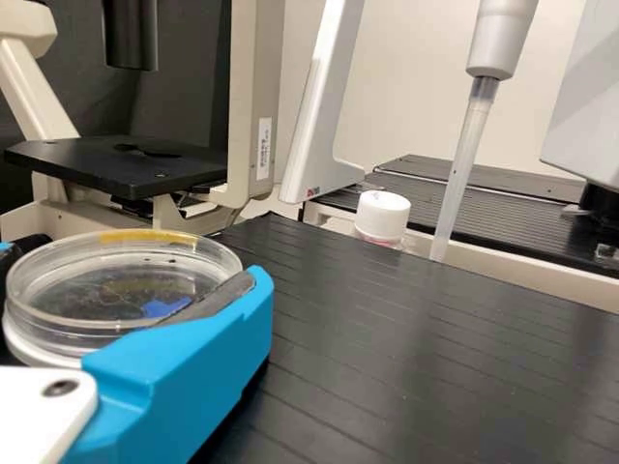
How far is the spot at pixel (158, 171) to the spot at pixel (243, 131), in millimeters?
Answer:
approximately 82 mm
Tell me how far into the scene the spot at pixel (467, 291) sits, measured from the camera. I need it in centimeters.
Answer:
approximately 25.8 cm
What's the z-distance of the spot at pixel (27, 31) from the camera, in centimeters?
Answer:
approximately 49.9 cm
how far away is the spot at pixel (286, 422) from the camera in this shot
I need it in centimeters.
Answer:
approximately 14.7 cm
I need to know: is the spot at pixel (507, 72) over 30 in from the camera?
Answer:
no
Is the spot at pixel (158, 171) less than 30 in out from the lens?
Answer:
yes
